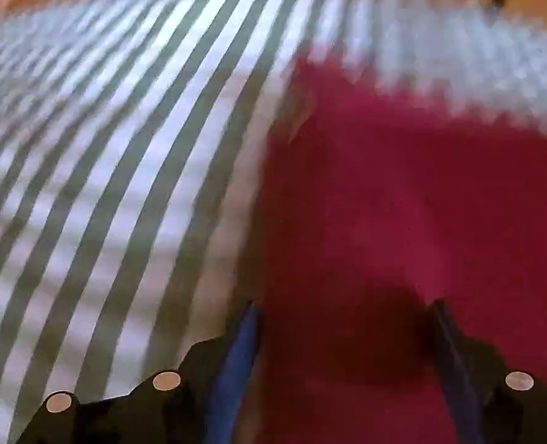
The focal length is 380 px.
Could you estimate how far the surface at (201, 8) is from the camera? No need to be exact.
0.31 metres
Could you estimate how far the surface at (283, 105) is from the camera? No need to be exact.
0.23 metres
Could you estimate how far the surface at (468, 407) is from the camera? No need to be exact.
0.07 metres
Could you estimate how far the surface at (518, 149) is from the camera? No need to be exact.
0.18 metres
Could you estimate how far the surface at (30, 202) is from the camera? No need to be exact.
0.19 metres
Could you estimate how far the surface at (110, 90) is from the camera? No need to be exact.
0.25 metres
